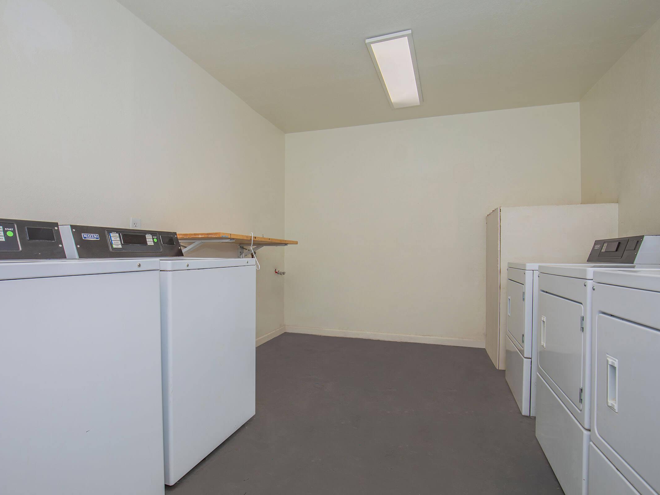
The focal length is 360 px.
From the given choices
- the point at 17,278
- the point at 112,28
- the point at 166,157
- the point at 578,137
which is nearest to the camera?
the point at 17,278

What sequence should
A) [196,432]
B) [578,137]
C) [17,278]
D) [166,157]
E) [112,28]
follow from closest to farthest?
[17,278] < [196,432] < [112,28] < [166,157] < [578,137]

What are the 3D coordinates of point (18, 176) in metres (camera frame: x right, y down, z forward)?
(-1.41, -0.32, 1.60)

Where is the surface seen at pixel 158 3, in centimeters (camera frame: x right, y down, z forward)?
(-99, -141, 206)

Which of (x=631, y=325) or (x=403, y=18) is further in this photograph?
(x=403, y=18)

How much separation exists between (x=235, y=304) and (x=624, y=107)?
3.06 m

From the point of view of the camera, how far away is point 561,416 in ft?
5.02

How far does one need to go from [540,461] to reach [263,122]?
362 cm

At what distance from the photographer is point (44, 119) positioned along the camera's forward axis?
1702 mm

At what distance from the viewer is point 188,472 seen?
5.29 ft

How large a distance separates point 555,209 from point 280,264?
279 centimetres

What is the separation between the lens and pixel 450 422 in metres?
2.13

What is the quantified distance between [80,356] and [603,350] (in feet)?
5.43

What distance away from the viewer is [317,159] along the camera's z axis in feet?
14.3

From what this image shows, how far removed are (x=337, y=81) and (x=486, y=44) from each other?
115 cm

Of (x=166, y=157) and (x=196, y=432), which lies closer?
(x=196, y=432)

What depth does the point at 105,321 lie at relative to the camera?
120cm

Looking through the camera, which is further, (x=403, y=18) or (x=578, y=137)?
(x=578, y=137)

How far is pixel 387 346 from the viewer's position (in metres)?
3.79

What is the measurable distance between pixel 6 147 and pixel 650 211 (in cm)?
360

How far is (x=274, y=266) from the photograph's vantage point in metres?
4.14

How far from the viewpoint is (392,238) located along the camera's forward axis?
4078mm

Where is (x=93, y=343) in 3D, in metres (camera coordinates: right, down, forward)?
(-0.77, 0.31, 1.16)
